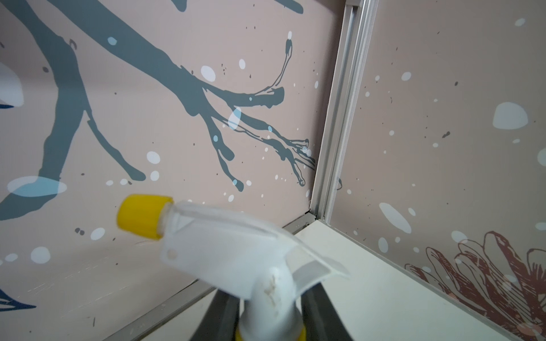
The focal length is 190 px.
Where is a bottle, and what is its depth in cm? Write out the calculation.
Pixel: (224, 246)
Edges: (124, 200), (295, 303)
Size in pixels = √((295 - 124)² + (303 - 200)²) = 200 px
Actual size ≈ 6.9 cm
Distance from the camera = focal length × actual size / size in pixels = 190 × 6.9 / 200 = 6.6 cm
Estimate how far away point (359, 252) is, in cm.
33.2
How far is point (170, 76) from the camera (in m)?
0.207
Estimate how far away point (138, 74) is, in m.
0.187
